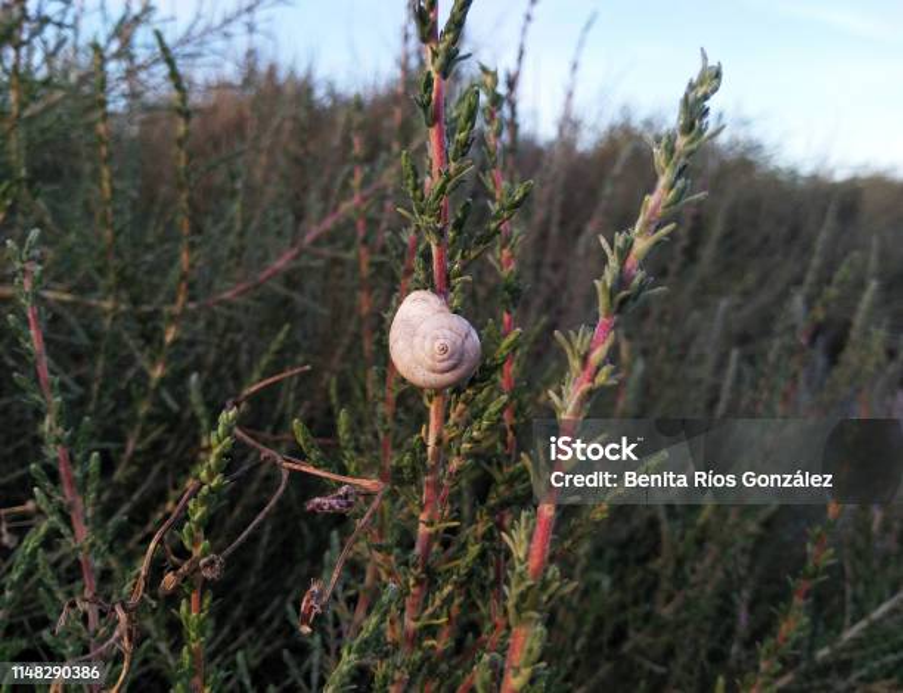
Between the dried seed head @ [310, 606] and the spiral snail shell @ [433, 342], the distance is 4 centimeters.
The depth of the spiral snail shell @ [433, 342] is 19 centimeters.
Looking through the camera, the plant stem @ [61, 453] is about 22 centimeters away.
